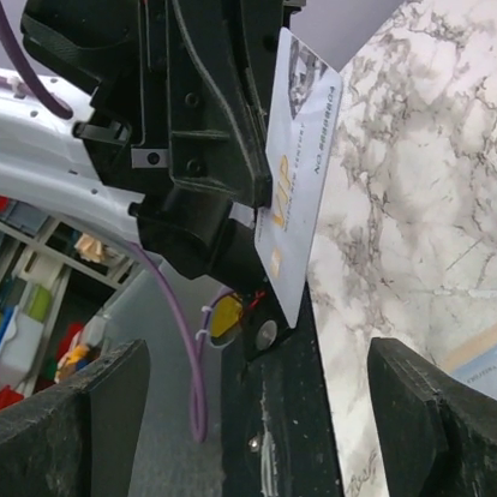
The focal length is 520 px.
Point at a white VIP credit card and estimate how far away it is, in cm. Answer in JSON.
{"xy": [306, 81], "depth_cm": 14.9}
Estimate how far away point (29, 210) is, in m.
2.50
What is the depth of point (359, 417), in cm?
35.5
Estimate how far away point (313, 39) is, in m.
0.66
